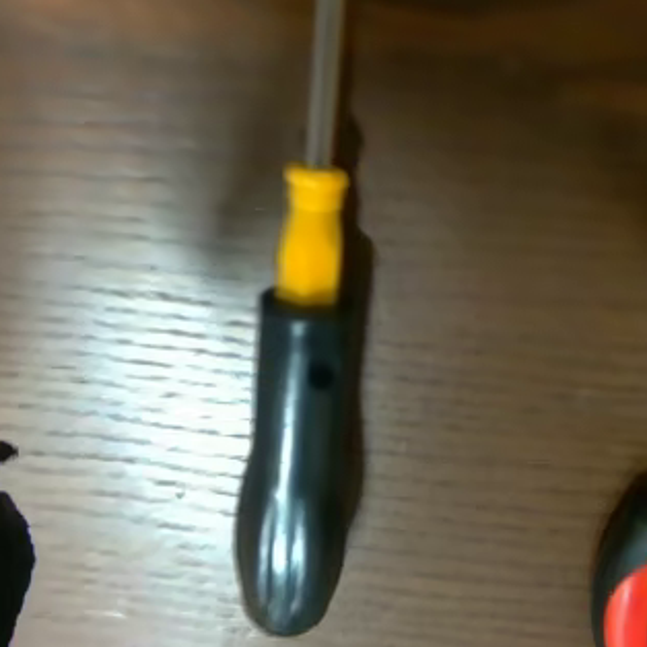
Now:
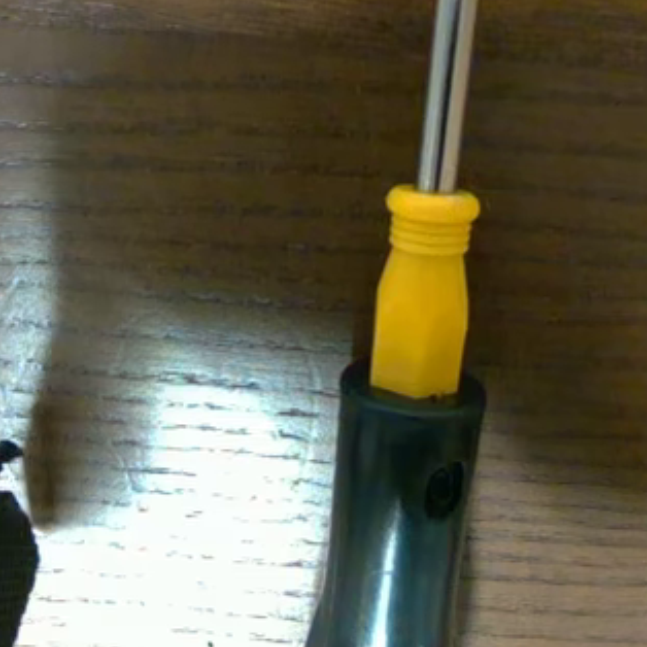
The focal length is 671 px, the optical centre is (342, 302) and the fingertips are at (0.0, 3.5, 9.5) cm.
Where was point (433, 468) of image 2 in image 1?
[316, 358]
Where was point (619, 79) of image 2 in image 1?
[449, 97]
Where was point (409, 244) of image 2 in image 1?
[300, 204]
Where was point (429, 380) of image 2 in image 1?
[315, 297]
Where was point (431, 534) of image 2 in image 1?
[317, 399]
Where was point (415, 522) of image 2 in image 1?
[305, 392]
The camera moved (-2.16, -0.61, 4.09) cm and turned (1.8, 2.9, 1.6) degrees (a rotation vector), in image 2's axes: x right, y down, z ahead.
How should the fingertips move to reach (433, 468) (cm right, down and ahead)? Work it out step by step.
In image 1: (316, 358)
Lens distortion: small
Without the rotation = (316, 358) rotated by (-1.8, -2.9, -1.6) degrees = (284, 381)
Shift in x = 284 - 433 = -149 px
Pixels from centre = 284 - 342 = -58 px
Depth = (focal length * move right - pixels from centre * move ahead) / shift = (671 * (-2.16) - (-58) * 4.09) / (-149) = (-1449.36 - (-237.22)) / (-149) = -1212.14 / (-149) = 8.1 cm
Right of the camera = (x - centre x) * depth / focal length = (433 - 342) * 8.1 / 671 = 1.1 cm
Down from the camera = (y - centre y) * depth / focal length = (468 - 302) * 8.1 / 671 = 2.0 cm
From the fingertips = (right, down, depth) - fingertips = (1.1, 2.0, 8.1) - (0.0, 3.5, 9.5) = (1.1, -1.5, -1.4) cm
Would the fingertips close on that exact spot? no
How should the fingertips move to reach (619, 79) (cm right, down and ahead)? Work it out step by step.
In image 1: (449, 97)
Lens distortion: small
Without the rotation = (449, 97) rotated by (-1.8, -2.9, -1.6) degrees = (408, 119)
Shift in x = 408 - 619 = -211 px
Pixels from centre = 408 - 342 = 66 px
Depth = (focal length * move right - pixels from centre * move ahead) / shift = (671 * (-2.16) - 66 * 4.09) / (-211) = (-1449.36 - 269.94) / (-211) = -1719.3 / (-211) = 8.1 cm
Right of the camera = (x - centre x) * depth / focal length = (619 - 342) * 8.1 / 671 = 3.3 cm
Down from the camera = (y - centre y) * depth / focal length = (79 - 302) * 8.1 / 671 = -2.7 cm
From the fingertips = (right, down, depth) - fingertips = (3.3, -2.7, 8.1) - (0.0, 3.5, 9.5) = (3.3, -6.2, -1.4) cm
Would the fingertips close on that exact spot? no
